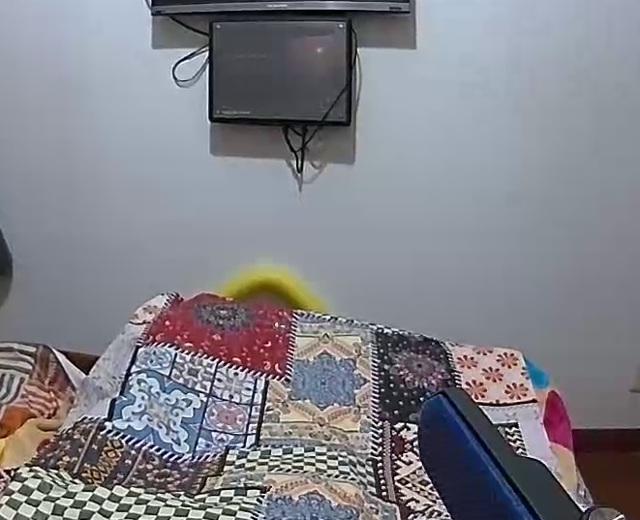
Q: What's the depth of pixel (107, 280) in this frame?
A: Pixel (107, 280) is at a depth of 1.82m.
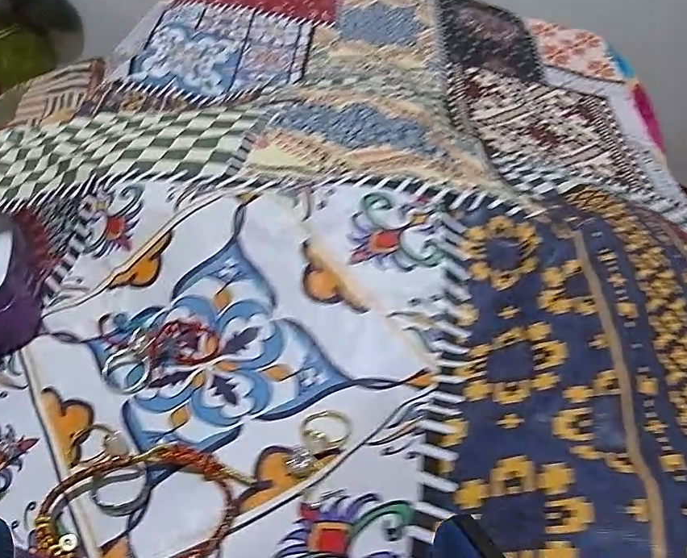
Q: What's the depth of pixel (560, 143) in this frame?
A: Pixel (560, 143) is at a depth of 0.51m.
